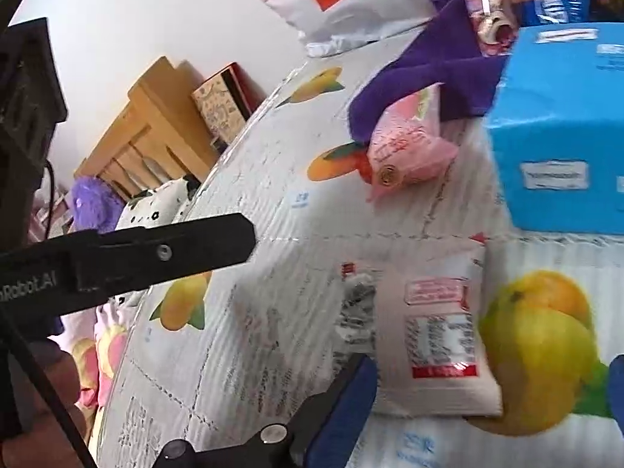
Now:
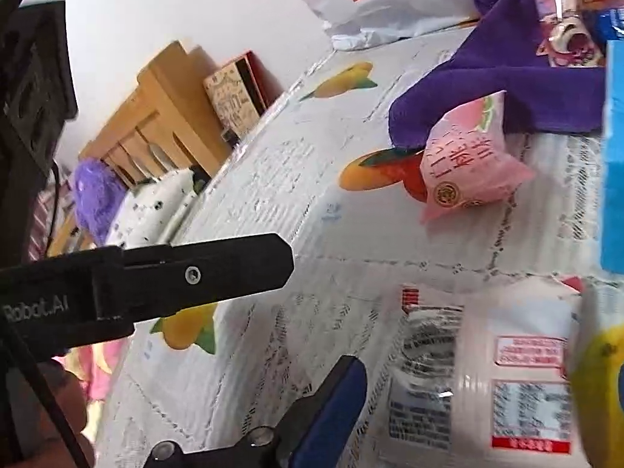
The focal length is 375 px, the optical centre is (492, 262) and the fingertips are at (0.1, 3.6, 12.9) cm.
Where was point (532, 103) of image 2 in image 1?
[467, 91]
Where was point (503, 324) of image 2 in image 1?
[417, 274]
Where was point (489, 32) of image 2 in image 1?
[442, 30]
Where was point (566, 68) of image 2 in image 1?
[493, 57]
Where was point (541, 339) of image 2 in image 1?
[444, 280]
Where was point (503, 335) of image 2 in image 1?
[412, 281]
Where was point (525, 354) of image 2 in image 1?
[430, 293]
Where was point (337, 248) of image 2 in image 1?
[303, 230]
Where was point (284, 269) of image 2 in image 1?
[247, 243]
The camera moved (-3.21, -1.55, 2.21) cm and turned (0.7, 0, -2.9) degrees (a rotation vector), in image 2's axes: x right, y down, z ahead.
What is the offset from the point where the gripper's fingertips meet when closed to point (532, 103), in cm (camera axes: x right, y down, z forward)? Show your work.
Same point in image 1: (467, 91)
Lens distortion: too large to triangulate
Depth by eye ≈ 18.1 cm
Right of the camera ≈ 2.1 cm
Down from the camera ≈ -8.2 cm
Offset = (right, down, depth) - fingertips = (2.1, -8.2, 18.1) - (0.1, 3.6, 12.9) = (2.0, -11.8, 5.2) cm
Would the fingertips close on that exact spot? no
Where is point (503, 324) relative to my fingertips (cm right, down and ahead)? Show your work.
Same point in image 1: (417, 274)
Lens distortion: small
With the camera's turn undone = (417, 274) rotated by (-0.7, 0, 2.9) degrees = (416, 275)
Parallax in x = 416 - 503 = -87 px
Pixels from centre = 416 - 492 = -76 px
Depth = (focal length × move right - pixels from centre × move ahead) / parallax = (375 × (-3.21) - (-76) × 2.21) / (-87) = (-1203.75 - (-167.96)) / (-87) = -1035.79 / (-87) = 11.9 cm
Right of the camera = (x - centre x) × depth / focal length = (503 - 492) × 11.9 / 375 = 0.3 cm
Down from the camera = (y - centre y) × depth / focal length = (324 - 262) × 11.9 / 375 = 2.0 cm
Offset = (right, down, depth) - fingertips = (0.3, 2.0, 11.9) - (0.1, 3.6, 12.9) = (0.2, -1.6, -1.0) cm
Would the fingertips close on that exact spot? no
